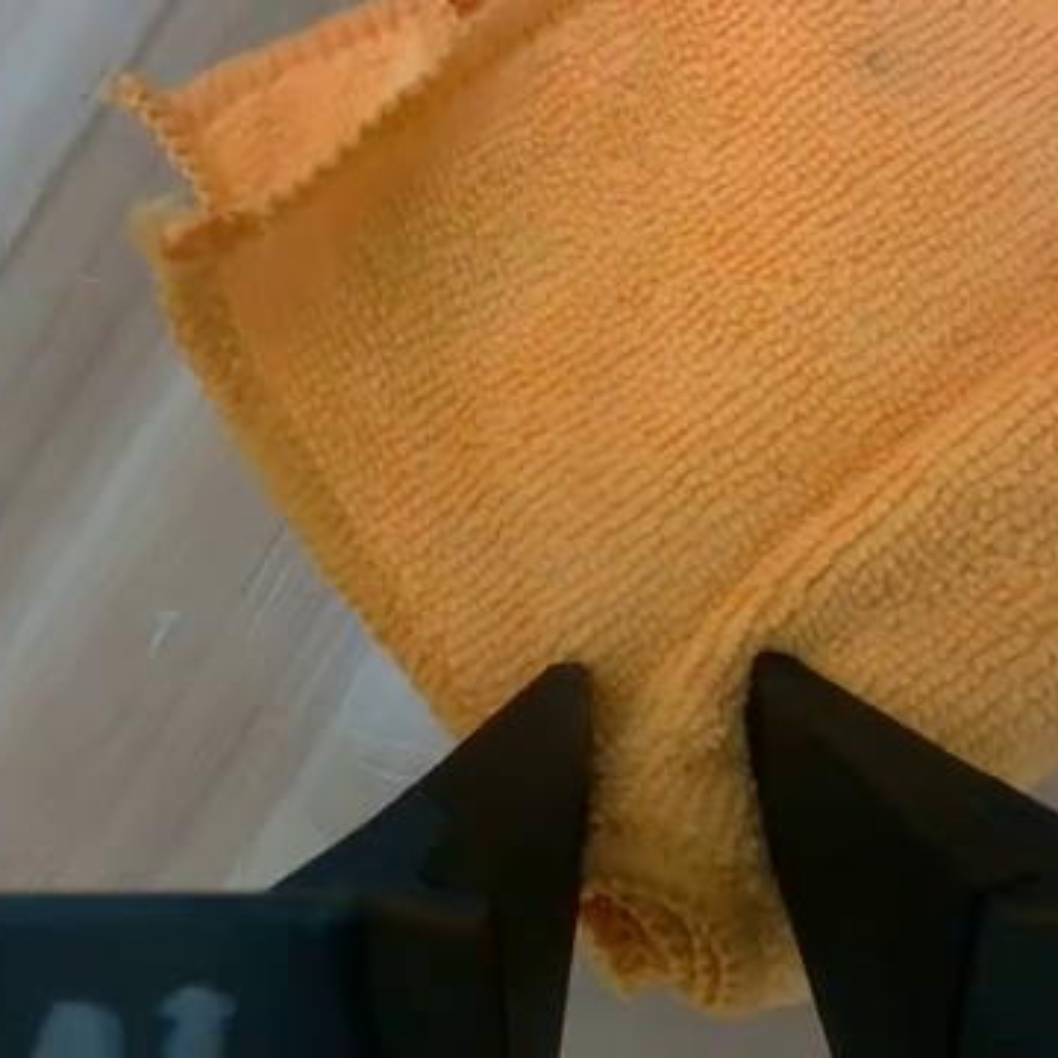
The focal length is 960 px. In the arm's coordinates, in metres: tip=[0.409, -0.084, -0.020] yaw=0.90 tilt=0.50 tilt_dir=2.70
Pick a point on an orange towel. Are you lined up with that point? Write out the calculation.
Orange towel: at (665, 662)
Going straight down, the gripper lands at: (666, 703)
Offset right in the picture ≈ 0.000 m
Offset up in the picture ≈ 0.004 m
Picture right, in the arm's axes = (cos(yaw), sin(yaw)) = (cos(0.90), sin(0.90)) = (0.622, 0.783)
Picture up, in the arm's axes = (-sin(yaw), cos(yaw)) = (-0.783, 0.622)
Move = offset right × picture right + offset up × picture up = 0.000 × (0.622, 0.783) + 0.004 × (-0.783, 0.622) = (-0.003, 0.002) m
Target = tip + move = (0.409, -0.084) + (-0.003, 0.002) = (0.406, -0.082) m
Length of the move = √((-0.003)² + 0.002²) = 0.004 m
Lined up (within 0.02 m)? 0.004 < 0.02, so yes
